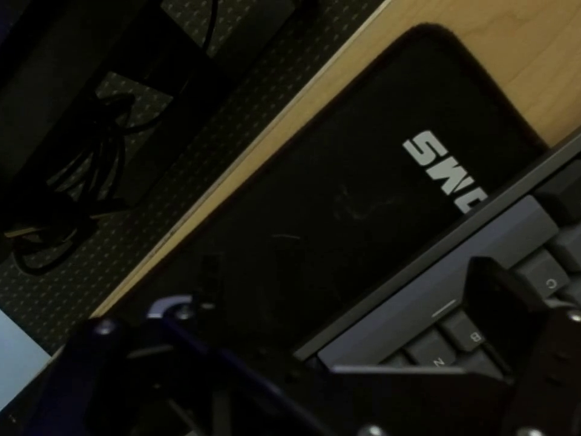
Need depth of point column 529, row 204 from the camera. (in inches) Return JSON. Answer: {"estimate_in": 7.8}
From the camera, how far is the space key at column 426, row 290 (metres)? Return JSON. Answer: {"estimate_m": 0.206}
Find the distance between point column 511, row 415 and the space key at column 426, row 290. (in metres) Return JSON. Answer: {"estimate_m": 0.133}
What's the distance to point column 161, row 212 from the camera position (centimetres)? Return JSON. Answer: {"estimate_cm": 103.6}
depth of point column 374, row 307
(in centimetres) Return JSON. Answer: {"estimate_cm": 21.4}
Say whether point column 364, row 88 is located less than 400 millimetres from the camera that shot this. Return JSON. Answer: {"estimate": true}
